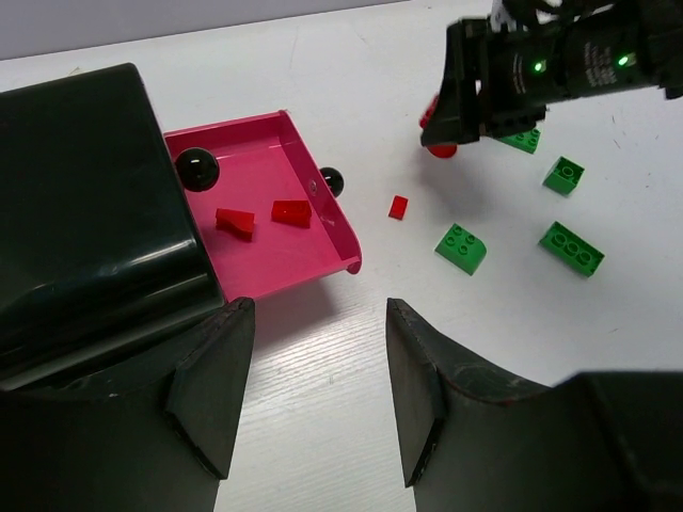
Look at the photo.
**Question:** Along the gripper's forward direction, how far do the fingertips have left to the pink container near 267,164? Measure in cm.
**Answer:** 24.5 cm

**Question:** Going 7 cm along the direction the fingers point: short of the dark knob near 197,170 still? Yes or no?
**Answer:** yes

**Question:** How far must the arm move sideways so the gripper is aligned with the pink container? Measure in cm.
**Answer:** 6.0 cm to the left

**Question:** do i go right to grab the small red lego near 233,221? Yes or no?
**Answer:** no

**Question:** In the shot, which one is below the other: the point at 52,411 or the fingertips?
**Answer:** the point at 52,411

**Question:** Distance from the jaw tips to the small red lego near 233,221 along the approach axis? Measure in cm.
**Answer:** 16.8 cm

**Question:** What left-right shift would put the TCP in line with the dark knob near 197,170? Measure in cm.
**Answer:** 8.8 cm to the left

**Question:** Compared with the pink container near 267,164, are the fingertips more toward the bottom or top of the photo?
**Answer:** bottom

